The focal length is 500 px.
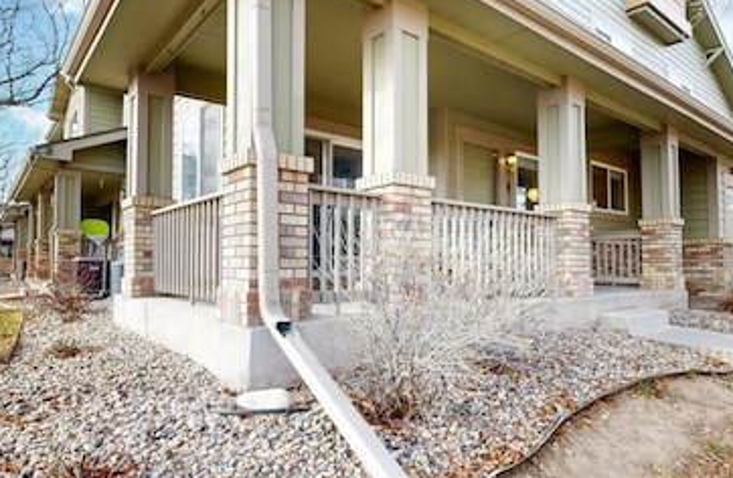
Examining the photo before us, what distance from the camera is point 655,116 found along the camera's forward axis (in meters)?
7.92

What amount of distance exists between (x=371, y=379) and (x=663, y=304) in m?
6.07

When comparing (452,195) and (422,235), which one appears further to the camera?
(452,195)

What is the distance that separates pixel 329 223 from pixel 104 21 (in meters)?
2.98

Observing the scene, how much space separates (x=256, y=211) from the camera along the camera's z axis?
3403 mm

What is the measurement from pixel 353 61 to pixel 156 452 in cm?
523

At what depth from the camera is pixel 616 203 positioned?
35.4ft

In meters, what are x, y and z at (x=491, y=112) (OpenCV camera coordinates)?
(2.03, -2.01, 8.62)

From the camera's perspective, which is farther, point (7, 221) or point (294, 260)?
point (7, 221)

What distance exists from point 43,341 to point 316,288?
281 cm

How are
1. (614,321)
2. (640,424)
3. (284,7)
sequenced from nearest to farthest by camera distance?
(640,424) → (284,7) → (614,321)

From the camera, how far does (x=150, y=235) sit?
18.4 feet

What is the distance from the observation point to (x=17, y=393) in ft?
10.2

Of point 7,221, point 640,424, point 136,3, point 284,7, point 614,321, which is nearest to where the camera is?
point 640,424

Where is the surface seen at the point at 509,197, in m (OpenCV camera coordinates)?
(2.62, -0.69, 9.45)

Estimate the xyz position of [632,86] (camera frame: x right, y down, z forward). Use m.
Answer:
(3.32, -1.85, 6.66)

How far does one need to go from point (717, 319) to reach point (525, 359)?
4.56 metres

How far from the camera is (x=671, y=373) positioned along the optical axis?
4110 mm

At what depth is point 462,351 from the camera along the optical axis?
9.49 ft

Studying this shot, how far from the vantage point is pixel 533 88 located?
7400mm

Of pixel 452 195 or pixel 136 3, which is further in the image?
pixel 452 195

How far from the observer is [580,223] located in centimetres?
609

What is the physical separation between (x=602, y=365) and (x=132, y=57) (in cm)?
557
